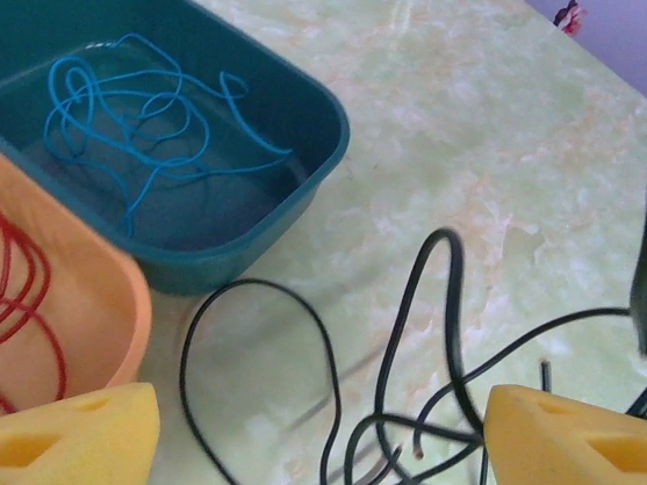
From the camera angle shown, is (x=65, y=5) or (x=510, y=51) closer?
(x=65, y=5)

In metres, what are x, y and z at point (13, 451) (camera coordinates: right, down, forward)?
(-0.049, 0.033, 0.070)

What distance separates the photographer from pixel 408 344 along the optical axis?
280mm

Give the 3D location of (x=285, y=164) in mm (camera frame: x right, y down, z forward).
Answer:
(-27, -56, 324)

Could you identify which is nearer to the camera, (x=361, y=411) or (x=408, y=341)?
(x=361, y=411)

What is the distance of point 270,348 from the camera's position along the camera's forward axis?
0.261 m

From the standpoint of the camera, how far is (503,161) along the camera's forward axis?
1.262 ft

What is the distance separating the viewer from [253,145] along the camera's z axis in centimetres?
32.9

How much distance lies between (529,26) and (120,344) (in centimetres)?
53.1

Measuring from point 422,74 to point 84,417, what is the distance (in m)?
0.418

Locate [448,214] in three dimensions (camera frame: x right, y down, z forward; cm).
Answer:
(9.4, -2.1, 34.2)

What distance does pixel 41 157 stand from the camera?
0.950 ft

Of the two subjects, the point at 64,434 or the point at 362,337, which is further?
the point at 362,337

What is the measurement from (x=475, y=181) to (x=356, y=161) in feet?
0.324

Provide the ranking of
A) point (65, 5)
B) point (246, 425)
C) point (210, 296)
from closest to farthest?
point (246, 425), point (210, 296), point (65, 5)

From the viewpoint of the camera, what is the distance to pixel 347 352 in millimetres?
269

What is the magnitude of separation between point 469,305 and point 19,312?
266 millimetres

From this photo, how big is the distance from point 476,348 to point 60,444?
0.857ft

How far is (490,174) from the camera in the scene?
374mm

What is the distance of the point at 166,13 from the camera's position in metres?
0.320

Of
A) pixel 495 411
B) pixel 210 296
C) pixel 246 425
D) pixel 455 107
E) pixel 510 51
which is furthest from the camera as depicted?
pixel 510 51

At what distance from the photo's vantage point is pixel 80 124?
286 millimetres

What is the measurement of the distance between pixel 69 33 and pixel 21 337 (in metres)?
0.225
